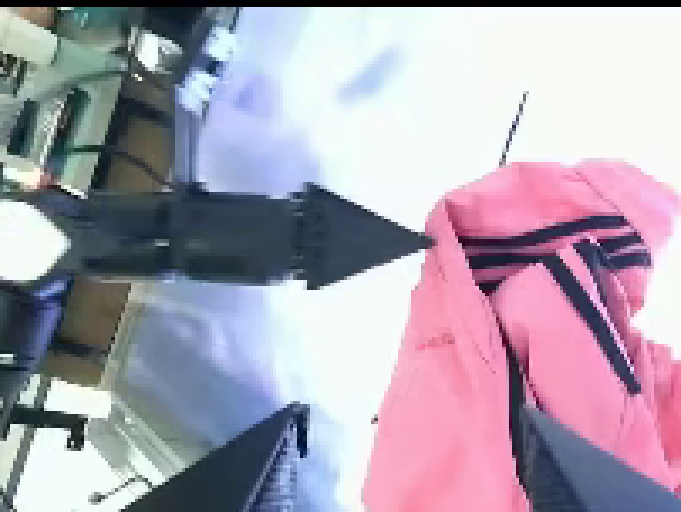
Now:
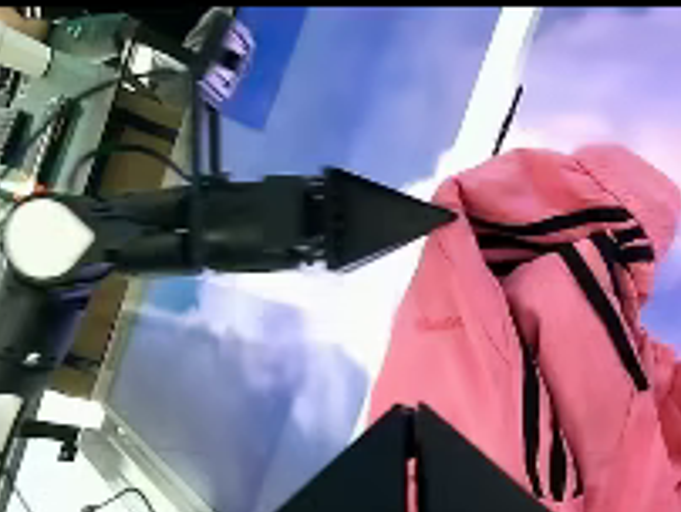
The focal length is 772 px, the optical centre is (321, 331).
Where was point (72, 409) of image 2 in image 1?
[79, 399]
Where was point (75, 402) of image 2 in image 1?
[83, 392]
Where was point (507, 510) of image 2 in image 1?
on the gripper
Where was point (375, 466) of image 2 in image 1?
on the gripper
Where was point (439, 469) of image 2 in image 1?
on the gripper
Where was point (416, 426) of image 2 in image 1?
on the gripper
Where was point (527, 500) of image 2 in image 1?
on the gripper
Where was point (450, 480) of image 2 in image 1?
on the gripper
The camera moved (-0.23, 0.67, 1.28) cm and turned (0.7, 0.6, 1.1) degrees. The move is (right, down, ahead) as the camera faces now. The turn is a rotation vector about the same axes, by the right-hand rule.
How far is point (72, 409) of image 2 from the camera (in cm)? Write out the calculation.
Match in image 1: (79, 399)
Lens distortion: small
Without the rotation = (79, 399) rotated by (-0.7, -0.6, -1.1) degrees = (71, 413)
Shift in y = 413 − 409 = 4 px, too small to triangulate
Depth by eye ≈ 115.9 cm
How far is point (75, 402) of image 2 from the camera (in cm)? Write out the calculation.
Match in image 1: (83, 392)
Lens distortion: small
Without the rotation = (83, 392) rotated by (-0.7, -0.6, -1.1) degrees = (75, 406)
Shift in y = 406 − 402 = 4 px, too small to triangulate
Depth by eye ≈ 116.1 cm
